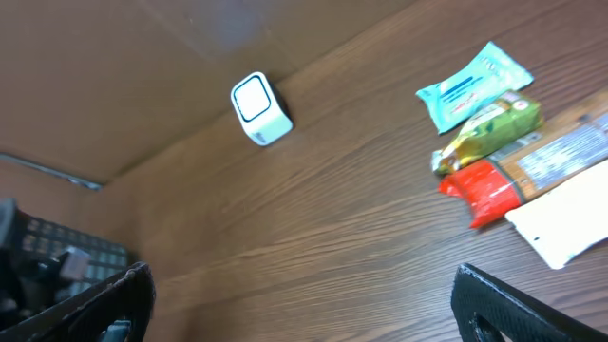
Question: Could you tell me whether the package @ 509,118 would fit into a gap 0.032 m wide?
A: No
B: Yes
Answer: A

